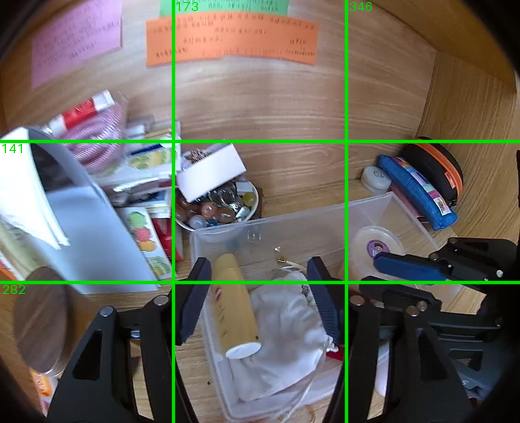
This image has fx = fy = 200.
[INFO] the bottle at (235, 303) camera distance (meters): 0.150
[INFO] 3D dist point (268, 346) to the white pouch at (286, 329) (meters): 0.022
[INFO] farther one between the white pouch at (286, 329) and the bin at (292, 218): bin
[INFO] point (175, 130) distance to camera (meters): 0.181
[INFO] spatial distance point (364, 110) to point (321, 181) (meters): 0.154
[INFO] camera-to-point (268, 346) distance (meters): 0.131
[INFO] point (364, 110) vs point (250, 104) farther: point (364, 110)
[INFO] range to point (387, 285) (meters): 0.101
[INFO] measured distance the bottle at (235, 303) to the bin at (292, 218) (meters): 0.097
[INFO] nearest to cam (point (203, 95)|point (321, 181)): point (203, 95)
